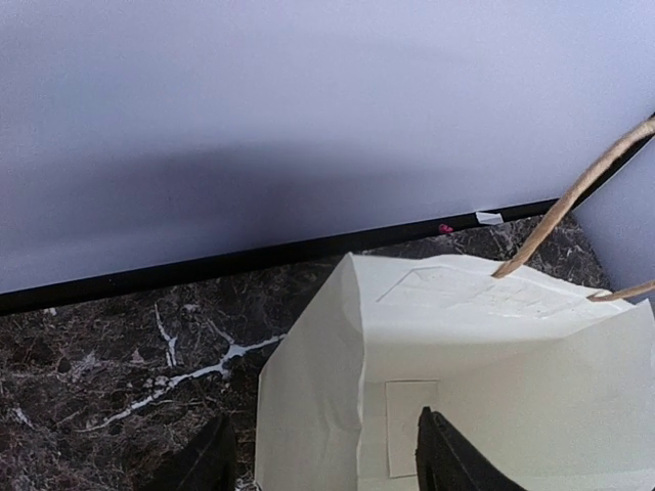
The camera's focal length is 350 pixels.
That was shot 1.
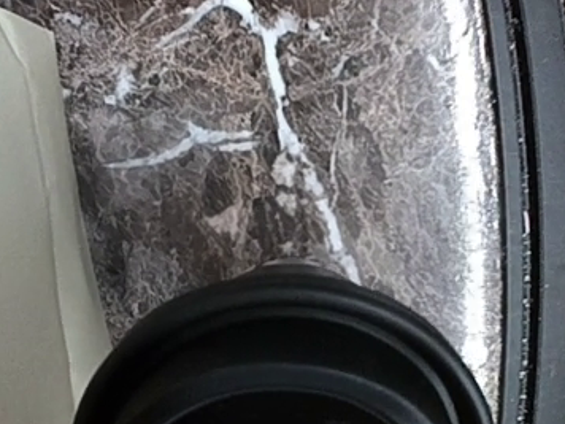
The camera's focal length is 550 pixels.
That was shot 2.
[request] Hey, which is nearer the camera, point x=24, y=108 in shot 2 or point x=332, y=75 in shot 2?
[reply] point x=24, y=108 in shot 2
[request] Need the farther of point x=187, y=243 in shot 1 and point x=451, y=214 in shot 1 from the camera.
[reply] point x=451, y=214 in shot 1
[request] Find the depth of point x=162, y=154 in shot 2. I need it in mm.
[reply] 244
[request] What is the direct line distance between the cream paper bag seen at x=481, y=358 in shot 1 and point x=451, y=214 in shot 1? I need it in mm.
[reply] 316
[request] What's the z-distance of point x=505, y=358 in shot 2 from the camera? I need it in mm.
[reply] 239
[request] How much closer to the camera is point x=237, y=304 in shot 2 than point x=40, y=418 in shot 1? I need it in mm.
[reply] 156
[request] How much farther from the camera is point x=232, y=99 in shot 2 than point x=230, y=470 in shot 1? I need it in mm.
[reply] 172
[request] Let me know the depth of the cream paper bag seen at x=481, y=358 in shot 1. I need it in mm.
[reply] 270
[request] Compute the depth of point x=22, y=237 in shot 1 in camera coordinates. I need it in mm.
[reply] 249
